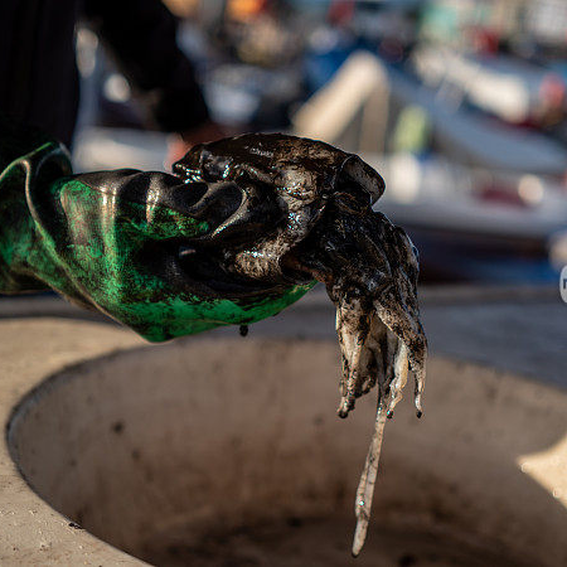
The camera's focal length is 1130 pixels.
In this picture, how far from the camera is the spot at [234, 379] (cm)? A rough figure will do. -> 98 centimeters from the camera.
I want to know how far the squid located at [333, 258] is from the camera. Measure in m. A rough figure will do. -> It's about 0.67 meters away.
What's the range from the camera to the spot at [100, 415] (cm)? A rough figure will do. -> Looks like 91 centimeters.
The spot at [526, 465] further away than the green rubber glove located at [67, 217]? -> Yep.
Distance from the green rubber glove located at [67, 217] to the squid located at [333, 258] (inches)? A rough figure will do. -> My estimate is 6 inches.
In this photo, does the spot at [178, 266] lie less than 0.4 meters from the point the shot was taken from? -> Nope.
